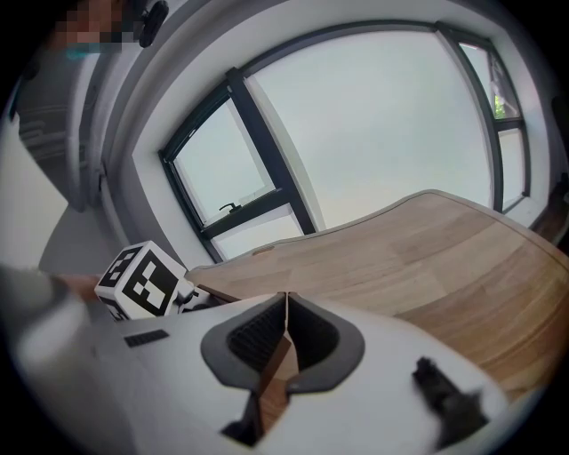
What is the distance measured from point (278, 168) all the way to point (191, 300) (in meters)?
0.72

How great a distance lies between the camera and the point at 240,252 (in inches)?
45.02

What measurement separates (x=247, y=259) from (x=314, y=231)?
443 millimetres

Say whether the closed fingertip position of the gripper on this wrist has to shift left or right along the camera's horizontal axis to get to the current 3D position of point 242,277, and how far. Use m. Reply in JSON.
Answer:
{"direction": "left", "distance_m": 0.136}

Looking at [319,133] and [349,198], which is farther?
[349,198]

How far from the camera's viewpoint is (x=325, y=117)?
630 millimetres

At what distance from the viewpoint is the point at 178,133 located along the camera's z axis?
0.79 m

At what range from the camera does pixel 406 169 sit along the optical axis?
61.6 cm

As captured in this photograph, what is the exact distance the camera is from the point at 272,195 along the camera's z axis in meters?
0.81

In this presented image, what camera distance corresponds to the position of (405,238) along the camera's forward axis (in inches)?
8.82

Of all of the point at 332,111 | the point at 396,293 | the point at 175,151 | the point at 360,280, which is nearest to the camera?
the point at 396,293

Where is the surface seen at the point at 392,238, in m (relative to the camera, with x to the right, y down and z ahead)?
(0.231, 0.027, 0.248)

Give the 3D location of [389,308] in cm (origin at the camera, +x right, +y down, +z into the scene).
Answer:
(13.6, 10.8, 13.4)

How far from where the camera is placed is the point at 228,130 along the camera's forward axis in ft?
2.51

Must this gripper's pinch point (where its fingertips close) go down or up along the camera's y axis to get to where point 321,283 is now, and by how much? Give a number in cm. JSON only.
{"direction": "down", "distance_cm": 5.6}

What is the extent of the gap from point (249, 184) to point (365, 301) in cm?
91.7

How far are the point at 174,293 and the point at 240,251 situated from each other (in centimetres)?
106.8

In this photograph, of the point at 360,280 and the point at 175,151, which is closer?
the point at 360,280

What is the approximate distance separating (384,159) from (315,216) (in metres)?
0.55

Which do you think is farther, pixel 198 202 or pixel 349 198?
pixel 198 202

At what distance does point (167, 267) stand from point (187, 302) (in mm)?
67

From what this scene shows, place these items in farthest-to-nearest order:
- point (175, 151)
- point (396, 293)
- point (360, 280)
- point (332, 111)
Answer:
1. point (175, 151)
2. point (332, 111)
3. point (360, 280)
4. point (396, 293)

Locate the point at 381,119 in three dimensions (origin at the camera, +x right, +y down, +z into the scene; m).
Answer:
(0.547, -0.612, 0.549)

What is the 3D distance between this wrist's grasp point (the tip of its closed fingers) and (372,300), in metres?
0.15

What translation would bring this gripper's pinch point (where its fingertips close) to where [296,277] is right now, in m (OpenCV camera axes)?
(0.031, 0.064, 0.187)

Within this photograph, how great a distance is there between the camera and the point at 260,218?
0.95 m

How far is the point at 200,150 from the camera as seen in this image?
0.86 metres
